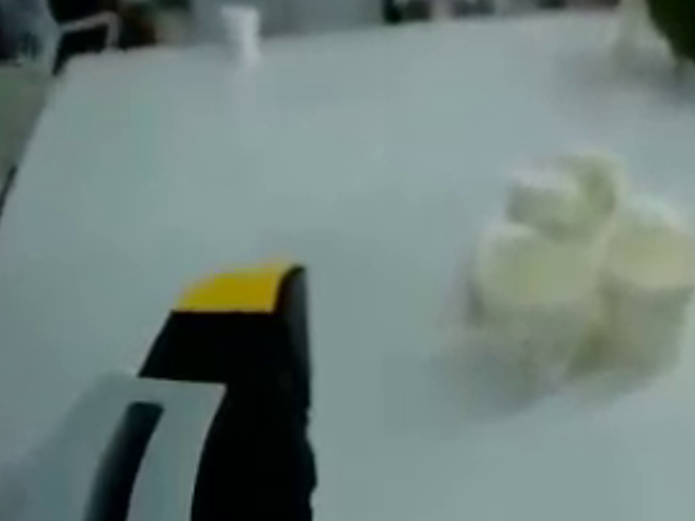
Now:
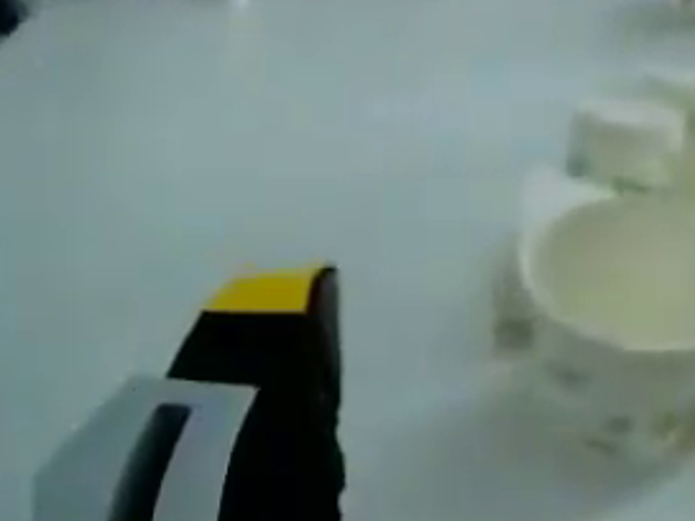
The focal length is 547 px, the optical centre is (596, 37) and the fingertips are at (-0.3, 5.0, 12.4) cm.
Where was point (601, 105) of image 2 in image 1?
[526, 173]
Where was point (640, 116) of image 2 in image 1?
[551, 182]
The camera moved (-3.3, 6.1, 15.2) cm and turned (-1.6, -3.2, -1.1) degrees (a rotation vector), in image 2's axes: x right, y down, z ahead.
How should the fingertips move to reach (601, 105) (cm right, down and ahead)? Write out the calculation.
Match in image 1: (526, 173)
Lens distortion: too large to triangulate
Depth ≈ 26.6 cm
Right of the camera = (x − centre x) × depth / focal length = (601 − 596) × 26.6 / 547 = 0.2 cm
Down from the camera = (y − centre y) × depth / focal length = (105 − 37) × 26.6 / 547 = 3.3 cm
Offset = (right, down, depth) − fingertips = (0.2, 3.3, 26.6) − (-0.3, 5.0, 12.4) = (0.5, -1.7, 14.2) cm
Between the fingers? no
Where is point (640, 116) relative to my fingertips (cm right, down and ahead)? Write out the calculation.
Match in image 1: (551, 182)
Lens distortion: small
Without the rotation = (551, 182) rotated by (1.6, 3.2, 1.1) degrees = (579, 165)
Shift in x = 579 − 640 = -61 px
Pixels from centre = 579 − 596 = -17 px
Depth = (focal length × move right − pixels from centre × move ahead) / shift = (547 × (-3.3) − (-17) × 15.2) / (-61) = (-1805.1 − (-258.4)) / (-61) = -1546.7 / (-61) = 25.4 cm
Right of the camera = (x − centre x) × depth / focal length = (640 − 596) × 25.4 / 547 = 2.0 cm
Down from the camera = (y − centre y) × depth / focal length = (116 − 37) × 25.4 / 547 = 3.7 cm
Offset = (right, down, depth) − fingertips = (2.0, 3.7, 25.4) − (-0.3, 5.0, 12.4) = (2.3, -1.3, 13.0) cm
Between the fingers? no
